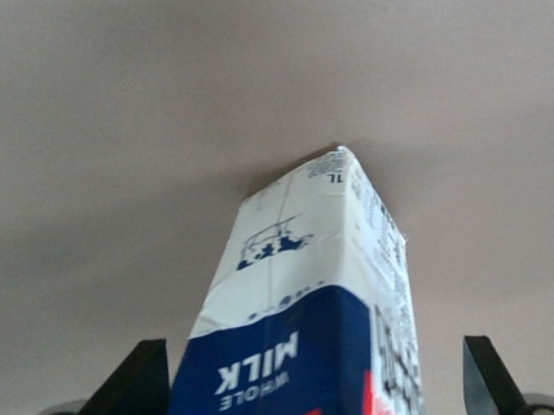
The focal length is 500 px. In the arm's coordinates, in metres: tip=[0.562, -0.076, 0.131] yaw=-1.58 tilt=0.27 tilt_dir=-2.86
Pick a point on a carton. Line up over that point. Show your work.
Carton: pixel (306, 356)
Going straight down, the gripper lands at: (308, 183)
Offset right in the picture ≈ -0.003 m
Offset up in the picture ≈ 0.016 m, after correcting for the viewing angle (in raw pixels, the point is below the landing spot)
Picture right, in the arm's axes = (cos(yaw), sin(yaw)) = (cos(-1.58), sin(-1.58)) = (-0.009, -1.000)
Picture up, in the arm's axes = (-sin(yaw), cos(yaw)) = (1.000, -0.009)
Move = offset right × picture right + offset up × picture up = -0.003 × (-0.009, -1.000) + 0.016 × (1.000, -0.009) = (0.016, 0.003) m
Target = tip + move = (0.562, -0.076) + (0.016, 0.003) = (0.578, -0.073) m
Length of the move = √(0.016² + 0.003²) = 0.016 m
Lined up before moving (within 0.02 m)? 0.016 < 0.02, so yes
